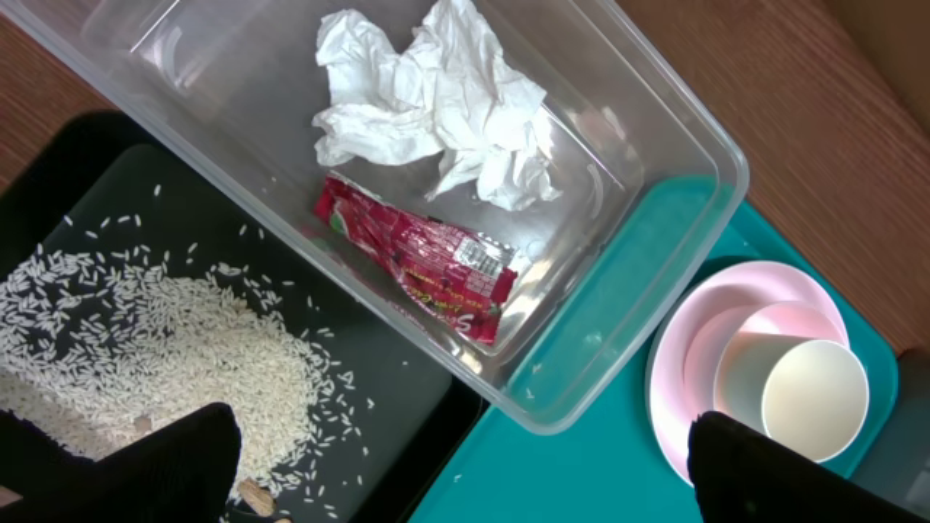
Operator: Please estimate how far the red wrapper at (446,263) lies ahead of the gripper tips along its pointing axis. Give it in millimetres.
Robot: about 203 mm
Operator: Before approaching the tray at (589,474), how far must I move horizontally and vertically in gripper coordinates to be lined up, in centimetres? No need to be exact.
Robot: right 9 cm and down 23 cm
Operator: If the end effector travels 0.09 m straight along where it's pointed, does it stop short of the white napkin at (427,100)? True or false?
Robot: true
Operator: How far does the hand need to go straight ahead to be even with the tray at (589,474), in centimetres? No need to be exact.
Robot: about 18 cm
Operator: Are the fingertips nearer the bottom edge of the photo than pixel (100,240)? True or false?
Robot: true
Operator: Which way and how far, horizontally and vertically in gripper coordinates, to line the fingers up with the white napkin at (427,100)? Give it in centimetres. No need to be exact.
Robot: left 2 cm and up 4 cm
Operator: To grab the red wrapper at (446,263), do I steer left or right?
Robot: left
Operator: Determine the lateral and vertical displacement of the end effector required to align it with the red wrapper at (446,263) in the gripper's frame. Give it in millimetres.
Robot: left 13 mm and down 62 mm
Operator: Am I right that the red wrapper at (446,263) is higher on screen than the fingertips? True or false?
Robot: true
